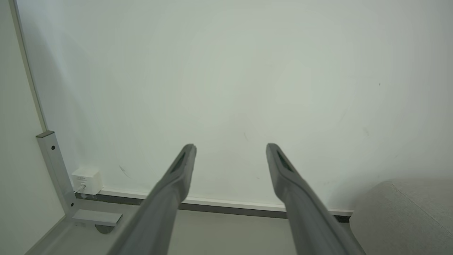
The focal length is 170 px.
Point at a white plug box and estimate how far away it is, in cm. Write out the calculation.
Location: (85, 175)
Endpoints: (84, 167), (89, 194)
Size in pixels = √((89 - 84)² + (194 - 167)²) = 27 px
Real size ≈ 10.9 cm
Distance from the camera = focal length × real size / size in pixels = 170 × 10.9 / 27 = 68.6 cm
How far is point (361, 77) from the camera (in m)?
0.537
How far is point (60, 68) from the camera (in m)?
0.553
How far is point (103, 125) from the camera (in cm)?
62.2
